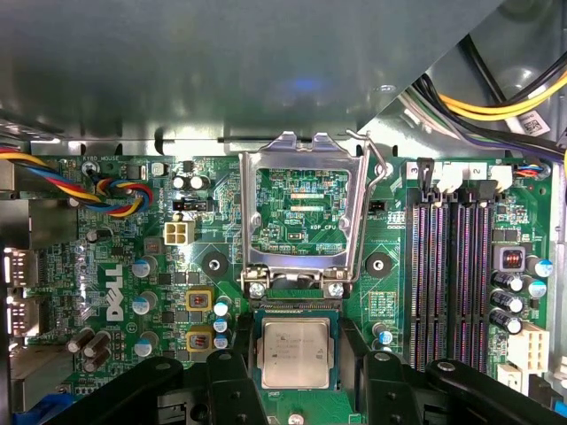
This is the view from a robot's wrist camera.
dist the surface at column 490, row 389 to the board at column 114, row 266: 0.151 m.
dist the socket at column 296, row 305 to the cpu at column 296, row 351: 0.019 m.
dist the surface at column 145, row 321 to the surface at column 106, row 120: 0.091 m.
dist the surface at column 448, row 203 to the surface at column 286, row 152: 0.082 m.
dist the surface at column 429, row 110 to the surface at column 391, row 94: 0.061 m.
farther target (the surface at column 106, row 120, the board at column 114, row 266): The board at column 114, row 266.
